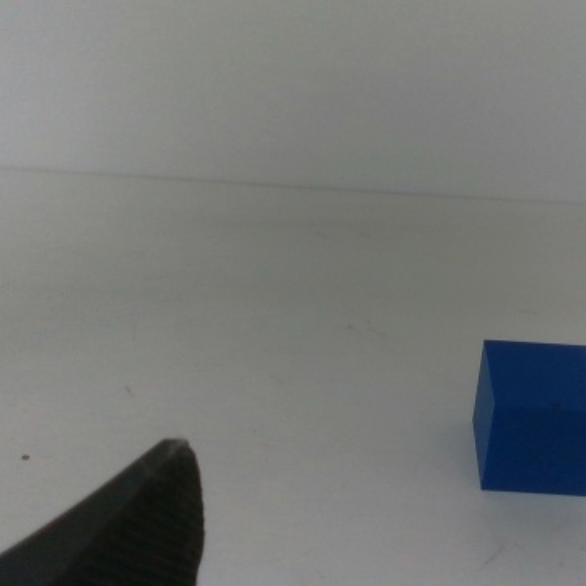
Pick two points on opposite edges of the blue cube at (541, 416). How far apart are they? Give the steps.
True size ~ 7.0 cm
Edges: (537, 492), (546, 343)
Apparent size = sqrt((546 - 537)**2 + (492 - 343)**2) = 149 px
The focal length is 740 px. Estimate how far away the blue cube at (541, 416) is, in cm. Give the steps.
Depth = focal length * true size / apparent size = 740 * 7.0 / 149 = 34.8 cm
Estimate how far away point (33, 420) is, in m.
0.363
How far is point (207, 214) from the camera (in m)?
0.584
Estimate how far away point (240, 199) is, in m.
0.614
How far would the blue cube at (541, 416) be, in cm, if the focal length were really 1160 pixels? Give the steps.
Depth = focal length * true size / apparent size = 1160 * 7.0 / 149 = 54.5 cm
